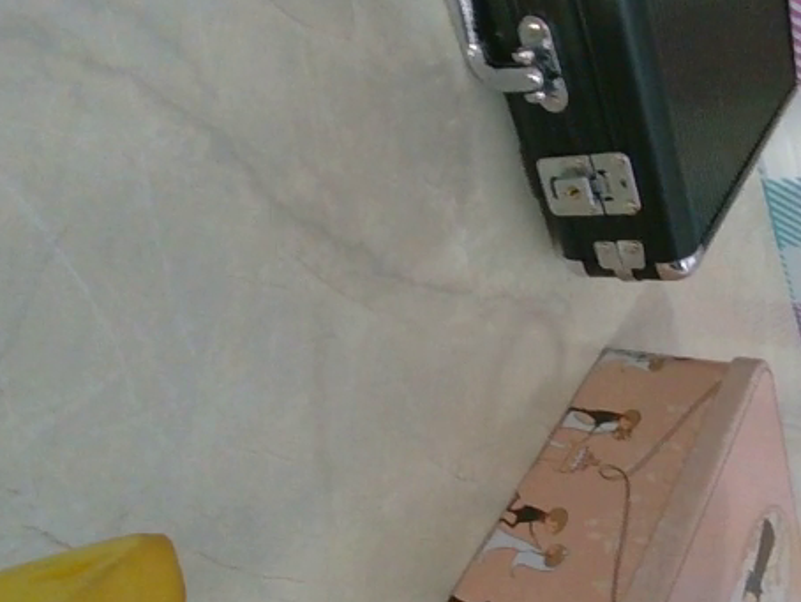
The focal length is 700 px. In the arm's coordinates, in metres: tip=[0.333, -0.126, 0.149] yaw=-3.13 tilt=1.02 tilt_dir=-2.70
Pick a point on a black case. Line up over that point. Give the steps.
Black case: pixel (653, 43)
Spot straight below the gripper: (60, 433)
Error right in the image ≈ 0.168 m
Error up in the image ≈ 0.116 m
Image right, in the arm's axes = (cos(yaw), sin(yaw)) = (cos(-3.13), sin(-3.13)) = (-1.000, -0.012)
Image up, in the arm's axes = (-sin(yaw), cos(yaw)) = (0.012, -1.000)
Move = error right * image right + error up * image up = 0.168 * (-1.000, -0.012) + 0.116 * (0.012, -1.000) = (-0.167, -0.118) m
Target = tip + move = (0.333, -0.126) + (-0.167, -0.118) = (0.166, -0.244) m
Length of the move = sqrt((-0.167)^2 + (-0.118)^2) = 0.204 m
Lined up to begin with (within 0.02 m)? 0.204 >= 0.02, so no
